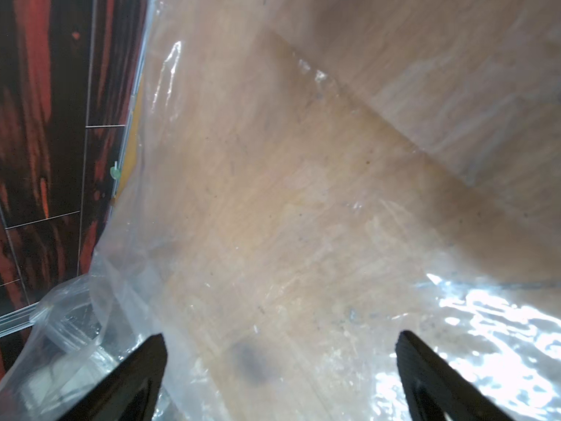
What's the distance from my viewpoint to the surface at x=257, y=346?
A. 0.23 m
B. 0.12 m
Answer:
A
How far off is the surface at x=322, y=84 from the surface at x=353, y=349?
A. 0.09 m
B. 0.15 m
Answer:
B
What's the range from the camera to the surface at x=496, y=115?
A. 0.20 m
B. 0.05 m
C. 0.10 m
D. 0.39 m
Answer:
C
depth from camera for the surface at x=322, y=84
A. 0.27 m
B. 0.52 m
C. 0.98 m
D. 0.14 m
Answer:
D
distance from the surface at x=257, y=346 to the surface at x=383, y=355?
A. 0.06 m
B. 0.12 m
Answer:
B
